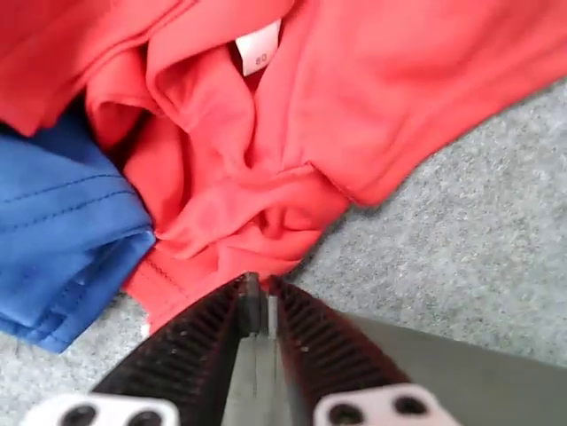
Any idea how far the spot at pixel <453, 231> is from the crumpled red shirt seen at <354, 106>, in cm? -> 7 cm.
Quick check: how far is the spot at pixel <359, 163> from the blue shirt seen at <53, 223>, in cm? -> 9 cm.
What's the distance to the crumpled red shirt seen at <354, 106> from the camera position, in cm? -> 13 cm.
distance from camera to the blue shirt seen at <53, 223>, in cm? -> 11 cm.
